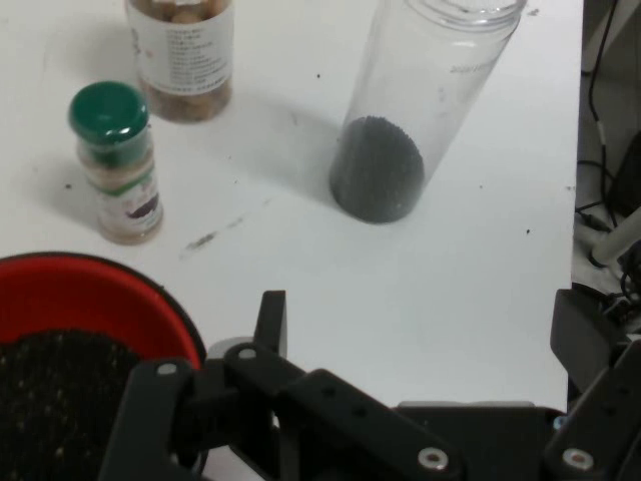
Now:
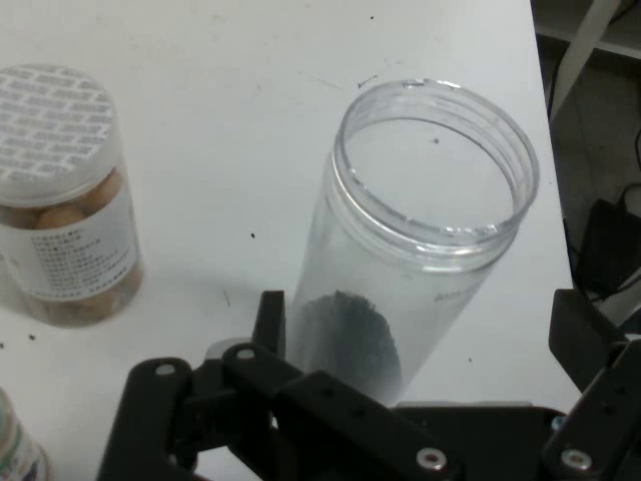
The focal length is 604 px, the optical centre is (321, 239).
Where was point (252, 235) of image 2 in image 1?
[318, 76]
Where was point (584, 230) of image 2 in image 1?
[622, 159]
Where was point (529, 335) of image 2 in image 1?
[533, 175]
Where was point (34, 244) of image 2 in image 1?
[167, 35]
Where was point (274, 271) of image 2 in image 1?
[333, 104]
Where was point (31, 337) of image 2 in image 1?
[149, 125]
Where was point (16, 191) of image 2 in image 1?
out of view
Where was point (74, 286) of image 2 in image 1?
[187, 81]
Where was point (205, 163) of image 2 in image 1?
[285, 16]
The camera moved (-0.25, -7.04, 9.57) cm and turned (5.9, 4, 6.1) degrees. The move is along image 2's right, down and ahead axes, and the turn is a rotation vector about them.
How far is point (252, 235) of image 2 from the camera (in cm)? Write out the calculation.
Match in image 1: (318, 76)
Lens distortion: small
Without the rotation = (318, 76) rotated by (-5.9, -4, -6.1) degrees = (263, 144)
Disparity in y = 144 - 235 = -91 px
Pixels from centre = 144 - 239 = -95 px
Depth = (focal length * move down - pixels from centre * move ahead) / disparity = (604 * (-7.04) - (-95) * 9.57) / (-91) = (-4252.16 - (-909.15)) / (-91) = -3343.01 / (-91) = 36.7 cm
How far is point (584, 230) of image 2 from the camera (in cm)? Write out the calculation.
Match in image 1: (622, 159)
Lens distortion: small
Without the rotation = (622, 159) rotated by (-5.9, -4, -6.1) degrees = (562, 195)
Disparity in y = 195 - 230 = -35 px
Pixels from centre = 195 - 239 = -44 px
Depth = (focal length * move down - pixels from centre * move ahead) / disparity = (604 * (-7.04) - (-44) * 9.57) / (-35) = (-4252.16 - (-421.08)) / (-35) = -3831.08 / (-35) = 109.5 cm
